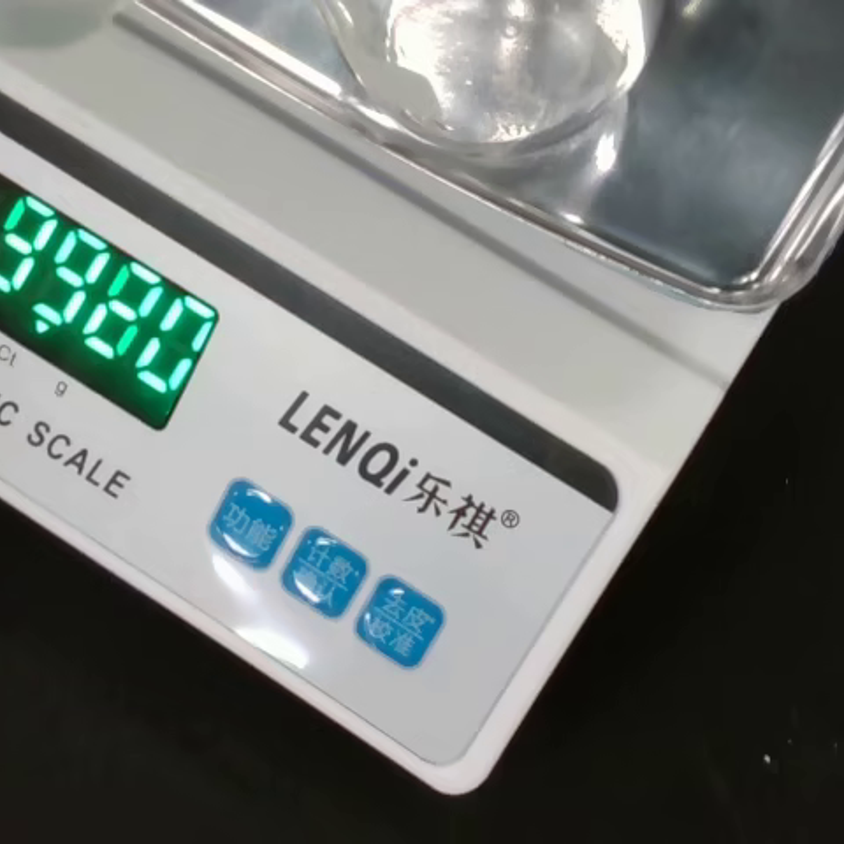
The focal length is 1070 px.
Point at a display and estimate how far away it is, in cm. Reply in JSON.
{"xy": [34, 273], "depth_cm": 19.9}
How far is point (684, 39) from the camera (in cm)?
18.3
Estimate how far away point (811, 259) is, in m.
0.166
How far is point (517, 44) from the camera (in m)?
0.182
